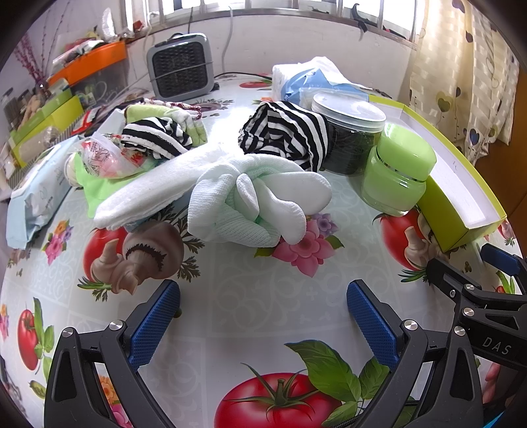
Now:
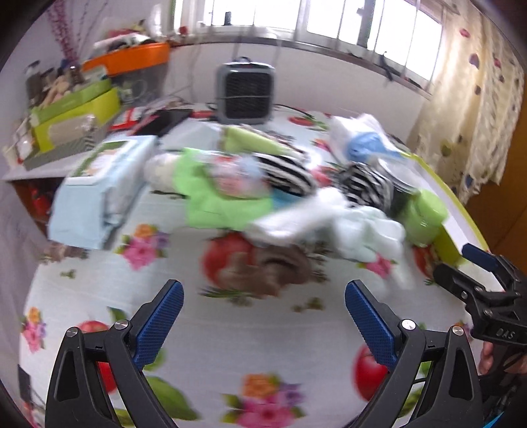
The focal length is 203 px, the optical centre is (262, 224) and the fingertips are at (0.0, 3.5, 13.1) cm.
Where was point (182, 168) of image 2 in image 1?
[78, 162]
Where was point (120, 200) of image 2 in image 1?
[42, 203]
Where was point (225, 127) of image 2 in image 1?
[128, 107]
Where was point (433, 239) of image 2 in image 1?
[418, 201]
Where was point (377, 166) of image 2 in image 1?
[312, 105]
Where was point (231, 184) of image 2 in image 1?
[99, 166]
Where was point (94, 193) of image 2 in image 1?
[22, 202]
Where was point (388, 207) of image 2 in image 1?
[322, 155]
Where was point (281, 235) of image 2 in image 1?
[106, 216]
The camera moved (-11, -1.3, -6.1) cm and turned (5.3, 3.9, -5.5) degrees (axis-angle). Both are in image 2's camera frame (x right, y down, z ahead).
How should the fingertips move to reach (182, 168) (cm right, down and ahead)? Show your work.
Same point in image 1: (78, 162)
Lens distortion: too large to triangulate
Depth ≈ 18.6 cm
Right of the camera ≈ -8.0 cm
Down from the camera ≈ -5.5 cm
Offset = (right, down, depth) - fingertips = (-8.0, -5.5, 18.6) - (0.0, 3.5, 13.1) = (-8.0, -9.0, 5.5) cm
Between the fingers? no
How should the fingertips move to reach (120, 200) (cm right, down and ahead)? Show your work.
Same point in image 1: (42, 203)
Lens distortion: too large to triangulate
Depth ≈ 16.8 cm
Right of the camera ≈ -14.4 cm
Down from the camera ≈ -2.4 cm
Offset = (right, down, depth) - fingertips = (-14.4, -2.4, 16.8) - (0.0, 3.5, 13.1) = (-14.4, -5.9, 3.7) cm
Between the fingers? no
